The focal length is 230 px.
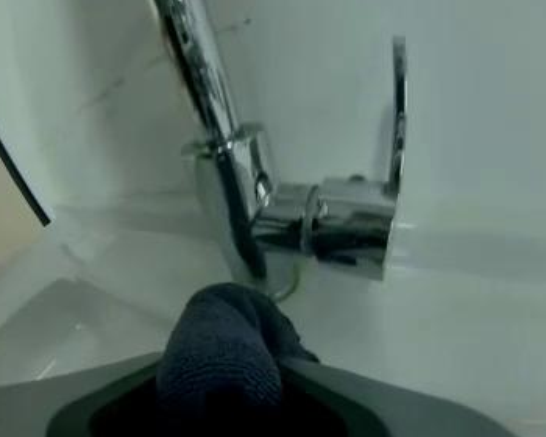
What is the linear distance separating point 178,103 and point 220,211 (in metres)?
0.12

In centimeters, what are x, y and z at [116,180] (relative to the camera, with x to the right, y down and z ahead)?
(-21.0, -5.6, 27.4)

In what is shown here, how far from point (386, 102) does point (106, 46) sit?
0.25 meters

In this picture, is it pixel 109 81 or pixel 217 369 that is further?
pixel 109 81

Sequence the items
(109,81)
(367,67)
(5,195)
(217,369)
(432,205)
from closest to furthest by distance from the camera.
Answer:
(217,369), (367,67), (432,205), (109,81), (5,195)

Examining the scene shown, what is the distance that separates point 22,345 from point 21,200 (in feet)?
1.92

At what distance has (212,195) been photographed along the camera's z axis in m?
0.12

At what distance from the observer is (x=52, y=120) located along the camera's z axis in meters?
0.26

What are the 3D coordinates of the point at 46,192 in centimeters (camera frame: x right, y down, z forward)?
(-56.5, -7.9, 42.7)

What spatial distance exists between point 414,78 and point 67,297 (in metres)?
0.40

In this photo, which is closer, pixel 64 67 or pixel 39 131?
pixel 64 67

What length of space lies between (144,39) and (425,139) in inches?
8.79

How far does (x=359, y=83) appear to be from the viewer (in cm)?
13.2

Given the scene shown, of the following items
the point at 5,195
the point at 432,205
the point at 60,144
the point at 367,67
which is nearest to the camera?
the point at 367,67

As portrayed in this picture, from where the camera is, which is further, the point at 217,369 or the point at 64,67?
the point at 64,67

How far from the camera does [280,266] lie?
160 millimetres

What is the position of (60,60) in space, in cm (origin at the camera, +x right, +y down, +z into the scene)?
(-25.3, -21.2, 19.2)

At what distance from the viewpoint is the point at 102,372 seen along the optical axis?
0.06 metres

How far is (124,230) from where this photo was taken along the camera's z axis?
29.2cm

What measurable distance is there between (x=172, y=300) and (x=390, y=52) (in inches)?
9.31

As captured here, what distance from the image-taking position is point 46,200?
0.45m

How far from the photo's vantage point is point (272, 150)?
0.580ft

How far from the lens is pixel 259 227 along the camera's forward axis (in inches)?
5.18
